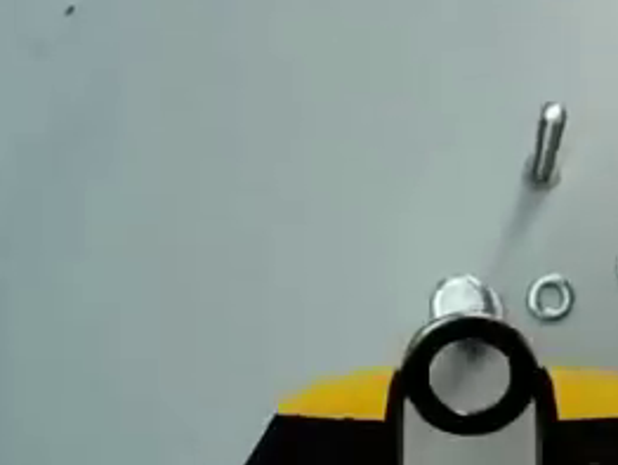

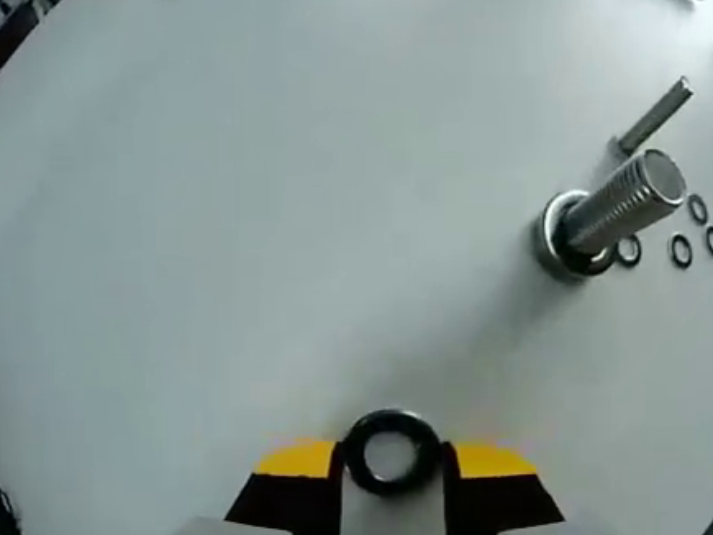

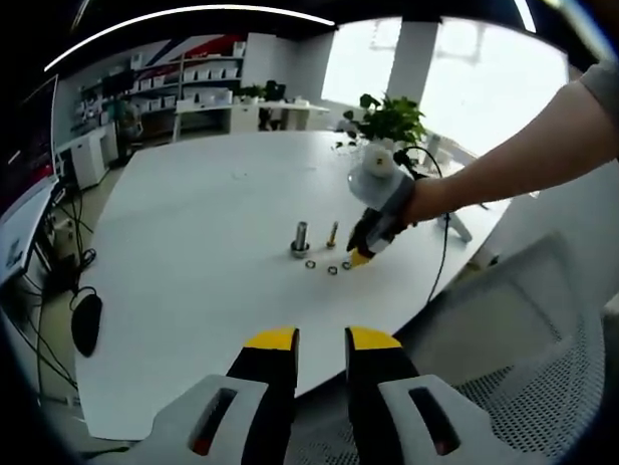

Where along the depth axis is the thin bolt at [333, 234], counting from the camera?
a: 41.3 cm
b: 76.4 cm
a
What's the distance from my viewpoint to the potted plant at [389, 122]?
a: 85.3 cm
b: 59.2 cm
a
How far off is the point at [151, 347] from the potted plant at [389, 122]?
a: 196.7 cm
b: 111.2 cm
b
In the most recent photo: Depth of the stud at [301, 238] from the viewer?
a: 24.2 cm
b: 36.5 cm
b
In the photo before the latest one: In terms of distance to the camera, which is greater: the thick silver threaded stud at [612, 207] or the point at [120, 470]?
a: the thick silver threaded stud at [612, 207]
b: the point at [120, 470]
b
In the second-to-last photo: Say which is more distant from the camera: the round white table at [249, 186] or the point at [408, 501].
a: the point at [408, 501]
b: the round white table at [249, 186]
b
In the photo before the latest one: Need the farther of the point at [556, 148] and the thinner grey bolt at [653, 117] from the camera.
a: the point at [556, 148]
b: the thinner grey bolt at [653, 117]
a
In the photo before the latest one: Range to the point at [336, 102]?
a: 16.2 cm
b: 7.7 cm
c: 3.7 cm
a
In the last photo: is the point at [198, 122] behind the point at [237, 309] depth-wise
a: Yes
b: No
a
